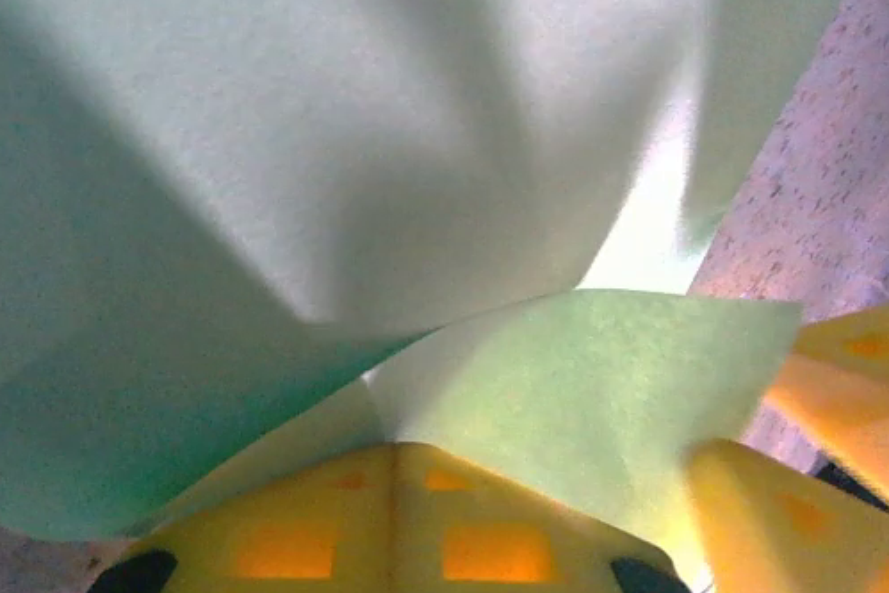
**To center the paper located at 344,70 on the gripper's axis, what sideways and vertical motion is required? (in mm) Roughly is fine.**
I'd say 4 millimeters to the left and 58 millimeters up.

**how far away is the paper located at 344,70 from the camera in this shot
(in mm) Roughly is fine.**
Roughly 58 millimeters.

